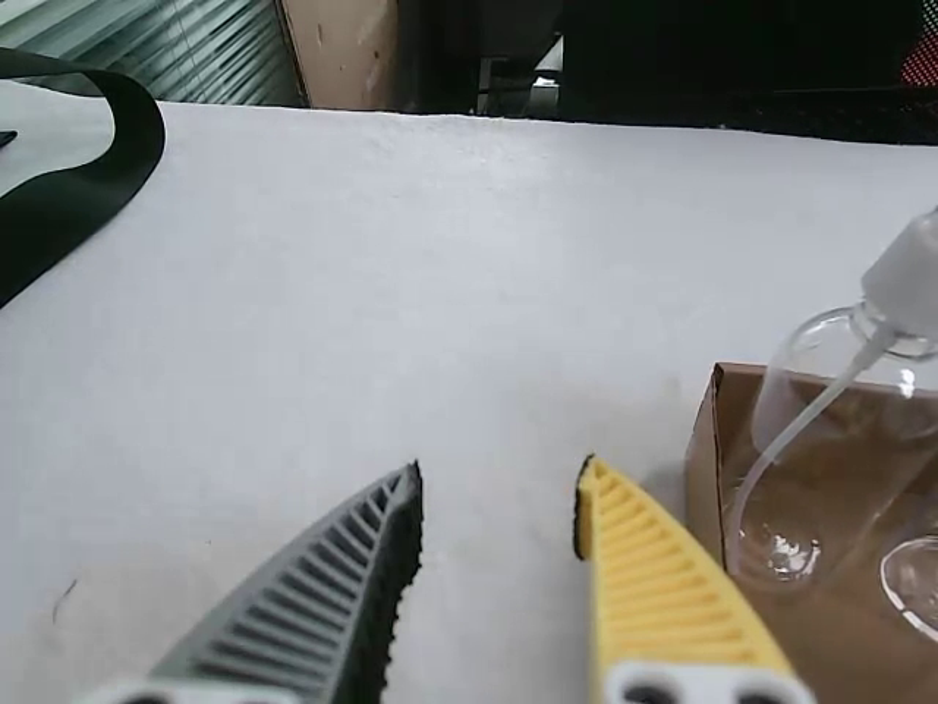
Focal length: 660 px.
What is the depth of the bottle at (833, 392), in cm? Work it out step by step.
True size ≈ 4.8 cm
Edge pixels: (782, 346), (921, 470)
Size in the image = √((921 - 782)² + (470 - 346)²) = 186 px
Depth = focal length × true size / size in the image = 660 × 4.8 / 186 = 17.0 cm
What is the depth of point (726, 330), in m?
0.323
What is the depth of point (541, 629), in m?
0.225
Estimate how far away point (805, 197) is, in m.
0.399
